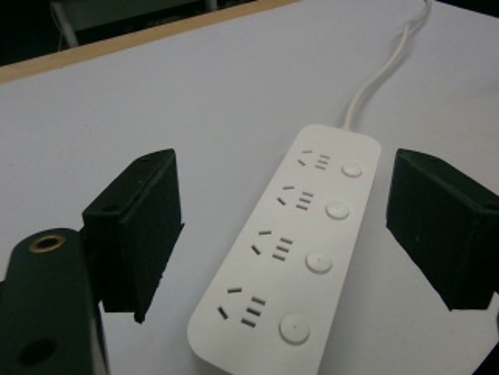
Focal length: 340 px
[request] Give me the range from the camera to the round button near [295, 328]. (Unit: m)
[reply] 0.172 m
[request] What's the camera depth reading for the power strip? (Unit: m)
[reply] 0.176 m
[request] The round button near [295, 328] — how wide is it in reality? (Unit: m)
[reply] 0.015 m
